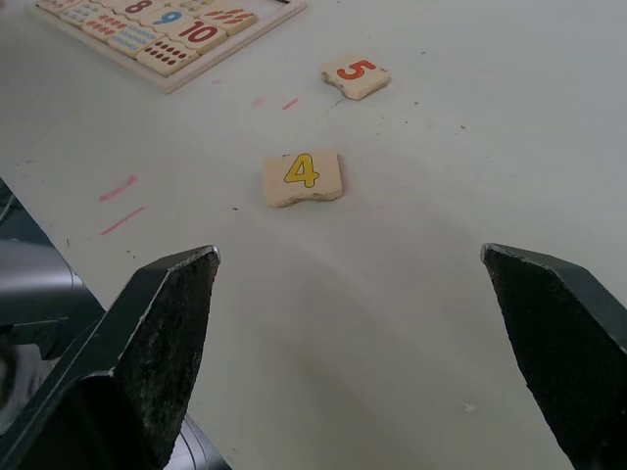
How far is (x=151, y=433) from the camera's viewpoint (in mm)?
63

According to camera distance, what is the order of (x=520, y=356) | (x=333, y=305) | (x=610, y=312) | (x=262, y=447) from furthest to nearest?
(x=333, y=305), (x=262, y=447), (x=520, y=356), (x=610, y=312)

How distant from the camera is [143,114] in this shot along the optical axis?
8.88 inches

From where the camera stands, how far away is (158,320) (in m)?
0.067

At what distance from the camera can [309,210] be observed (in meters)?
0.173

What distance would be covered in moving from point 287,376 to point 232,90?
0.563 ft

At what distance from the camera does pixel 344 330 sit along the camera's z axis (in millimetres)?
139

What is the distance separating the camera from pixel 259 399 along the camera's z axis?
0.128 m

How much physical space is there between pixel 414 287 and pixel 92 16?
316 mm

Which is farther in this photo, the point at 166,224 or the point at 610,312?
the point at 166,224

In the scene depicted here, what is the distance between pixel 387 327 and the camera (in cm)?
13.7

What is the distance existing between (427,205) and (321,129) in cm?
7.1

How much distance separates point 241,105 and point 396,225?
11.9 centimetres

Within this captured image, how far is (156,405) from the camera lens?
6.5 cm

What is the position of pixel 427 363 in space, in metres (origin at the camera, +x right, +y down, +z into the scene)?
(0.038, 0.043, 0.126)

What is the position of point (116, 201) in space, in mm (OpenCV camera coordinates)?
(-95, -15, 188)

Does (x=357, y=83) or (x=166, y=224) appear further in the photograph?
(x=357, y=83)

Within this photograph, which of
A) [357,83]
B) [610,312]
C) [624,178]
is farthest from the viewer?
[357,83]

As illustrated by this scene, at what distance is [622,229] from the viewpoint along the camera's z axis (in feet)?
0.492

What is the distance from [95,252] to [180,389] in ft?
0.395

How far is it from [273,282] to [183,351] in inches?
3.04

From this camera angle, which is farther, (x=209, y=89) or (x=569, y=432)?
(x=209, y=89)

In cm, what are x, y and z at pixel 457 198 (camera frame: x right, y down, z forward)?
(6.4, -1.5, 16.9)
